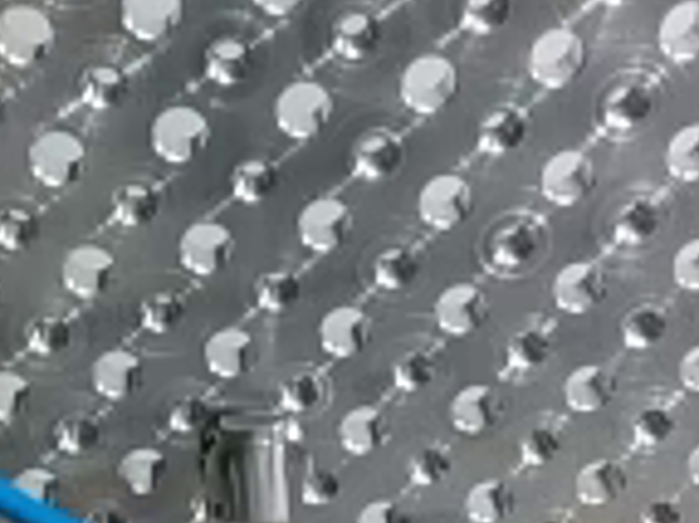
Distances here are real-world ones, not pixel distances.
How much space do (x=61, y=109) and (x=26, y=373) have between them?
0.153 feet

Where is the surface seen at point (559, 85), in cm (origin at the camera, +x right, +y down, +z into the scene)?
(3.2, -2.7, 23.2)

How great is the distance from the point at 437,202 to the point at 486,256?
0.013 metres

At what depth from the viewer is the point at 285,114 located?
0.229 metres

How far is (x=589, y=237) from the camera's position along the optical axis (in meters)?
0.242

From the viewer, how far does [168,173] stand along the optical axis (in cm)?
23.2

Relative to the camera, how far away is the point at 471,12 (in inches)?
8.89

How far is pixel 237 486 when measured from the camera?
0.814 ft

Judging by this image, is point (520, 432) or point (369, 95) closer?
point (369, 95)

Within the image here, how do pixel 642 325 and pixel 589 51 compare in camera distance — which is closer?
pixel 589 51

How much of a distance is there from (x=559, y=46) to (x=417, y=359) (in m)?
0.057

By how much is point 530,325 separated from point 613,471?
0.035 metres

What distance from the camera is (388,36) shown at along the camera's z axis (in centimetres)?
22.6

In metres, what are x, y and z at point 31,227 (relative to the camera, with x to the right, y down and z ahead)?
(-0.051, -0.006, 0.235)

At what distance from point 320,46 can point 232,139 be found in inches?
0.78

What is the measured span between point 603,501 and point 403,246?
63 mm

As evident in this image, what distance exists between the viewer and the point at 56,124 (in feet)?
0.746

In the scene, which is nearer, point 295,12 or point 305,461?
point 295,12

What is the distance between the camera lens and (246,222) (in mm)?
236

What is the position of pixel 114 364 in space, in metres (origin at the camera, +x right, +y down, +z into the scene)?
(-0.039, 0.017, 0.245)

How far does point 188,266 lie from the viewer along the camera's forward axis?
239mm
